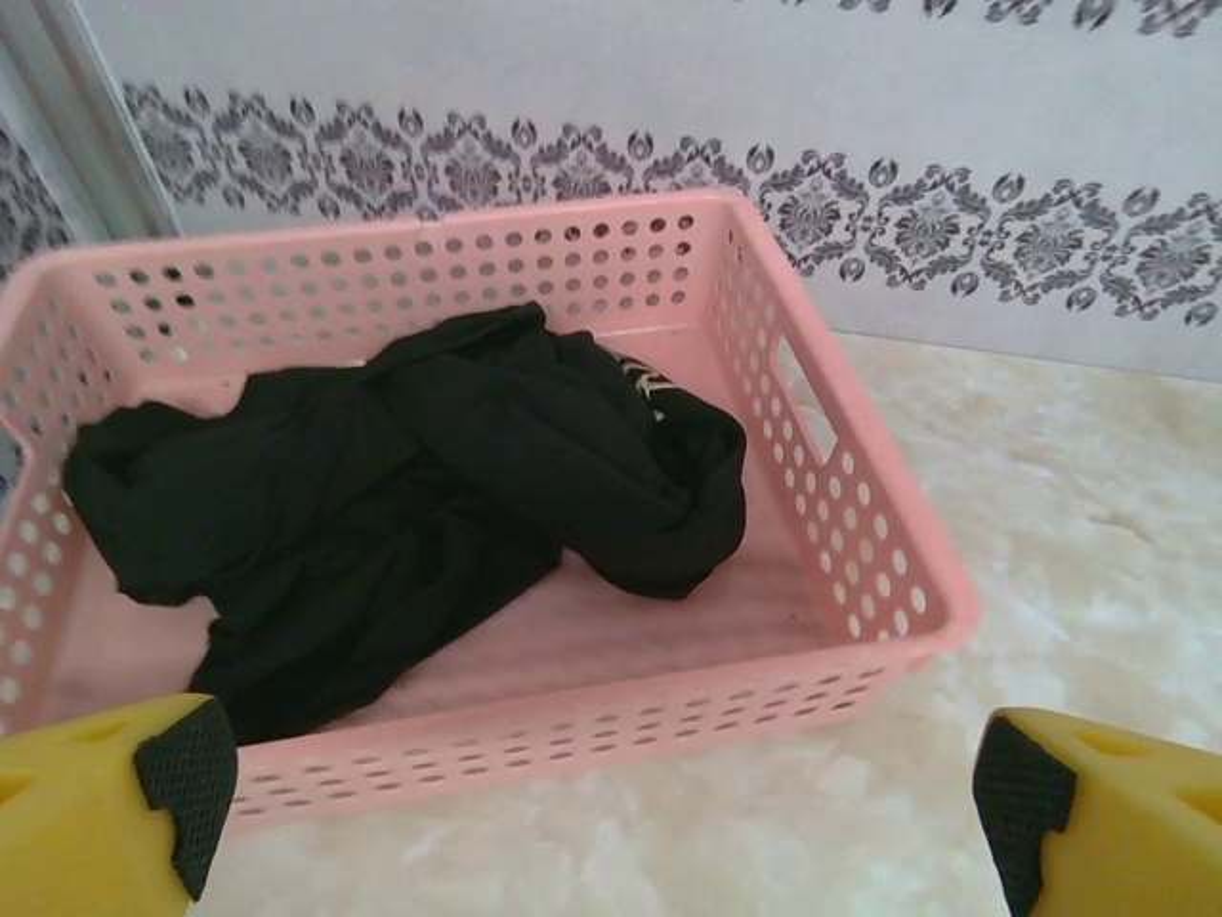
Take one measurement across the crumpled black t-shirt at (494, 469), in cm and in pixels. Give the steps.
Physical span ≈ 23.8 cm
Endpoints: (135, 599), (695, 397)
Span in pixels = √((695 - 135)² + (599 - 397)²) = 595 px
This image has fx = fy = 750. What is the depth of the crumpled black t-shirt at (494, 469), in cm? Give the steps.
Depth = focal length · physical span / span in pixels = 750 · 23.8 / 595 = 30.0 cm
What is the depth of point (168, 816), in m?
0.082
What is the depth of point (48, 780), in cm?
7.0
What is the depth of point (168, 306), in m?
0.360
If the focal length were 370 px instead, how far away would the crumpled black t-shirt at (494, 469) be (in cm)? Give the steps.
Depth = focal length · physical span / span in pixels = 370 · 23.8 / 595 = 14.8 cm
